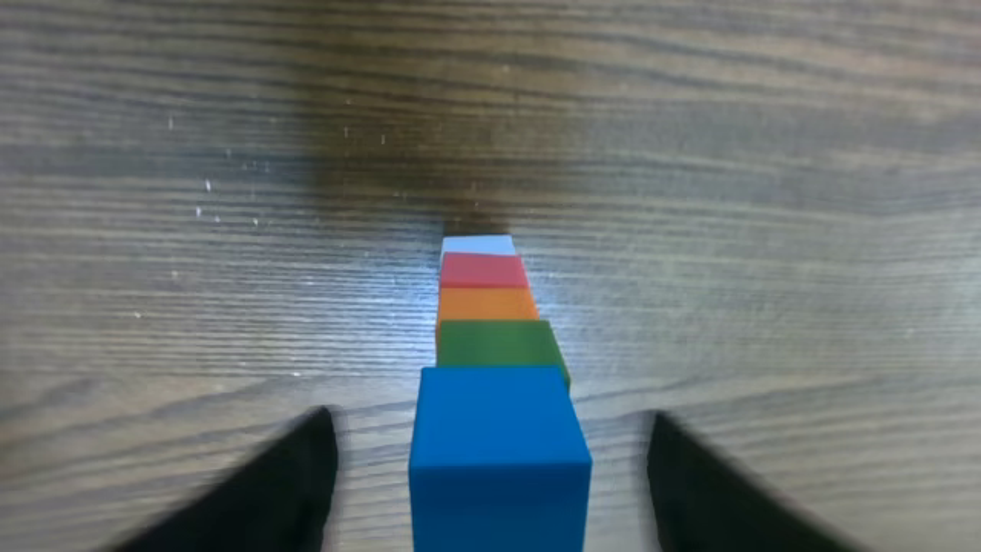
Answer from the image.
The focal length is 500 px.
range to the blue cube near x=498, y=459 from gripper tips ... 2.1 centimeters
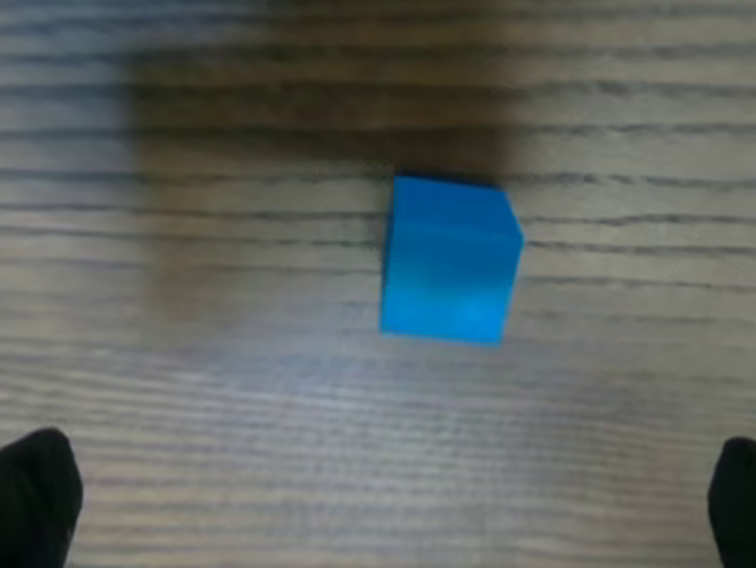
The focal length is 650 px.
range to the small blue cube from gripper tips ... 4.6 centimeters
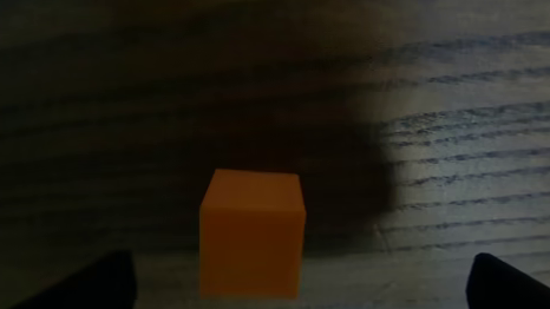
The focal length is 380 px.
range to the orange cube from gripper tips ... 1.7 centimeters
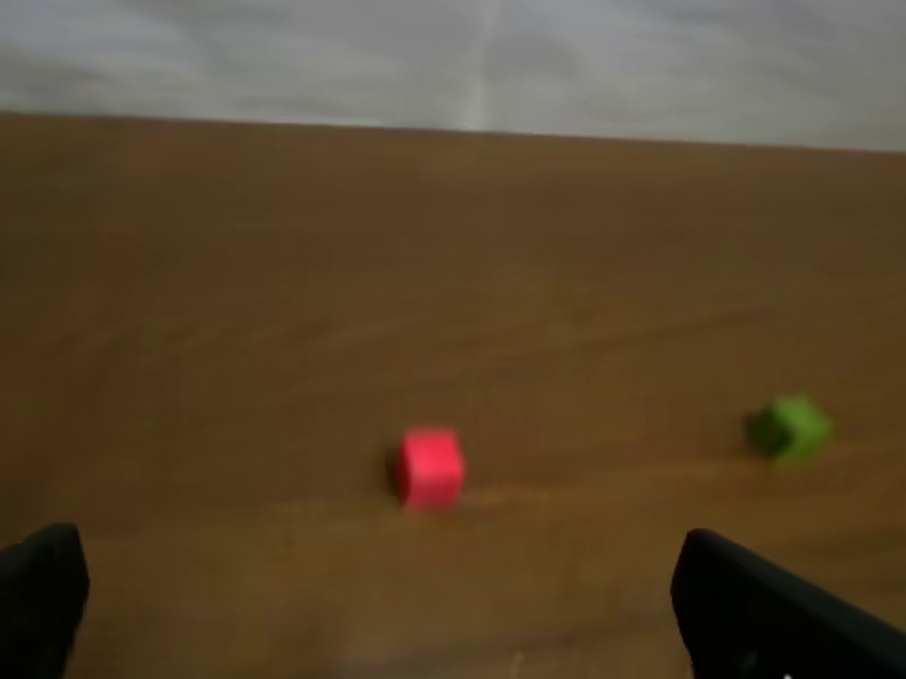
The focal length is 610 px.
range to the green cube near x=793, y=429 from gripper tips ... 35.4 centimeters
